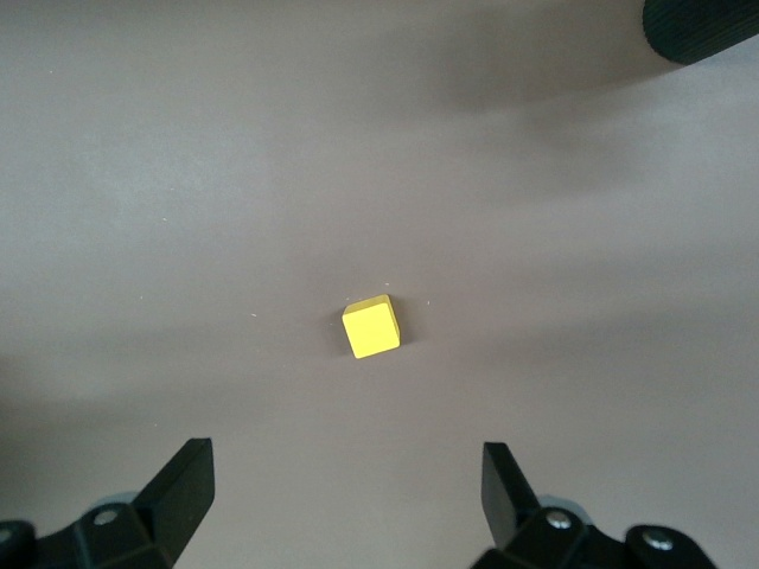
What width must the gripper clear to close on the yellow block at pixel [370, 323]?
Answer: about 5.2 centimeters
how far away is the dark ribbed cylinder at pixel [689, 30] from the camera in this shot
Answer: about 40.3 centimeters
